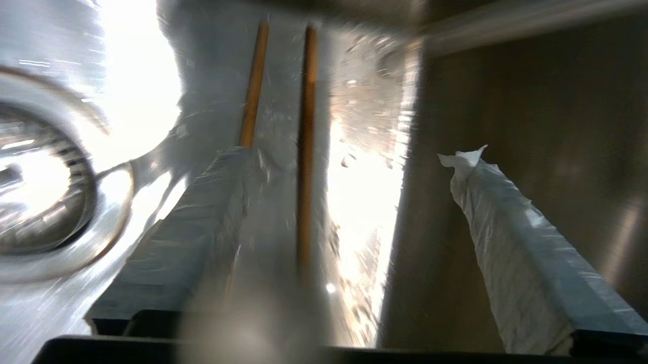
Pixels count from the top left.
Q1. Estimate, in the real 3D scene, the distance from the surface at (252,83) to the surface at (225,132).
A1. My estimate is 45mm.

Q2. quick q: the surface at (225,132) under 400mm from the cam? (Y/N)
A2. Y

Q3. Give me the depth of the surface at (413,175).
A3. Around 310mm.

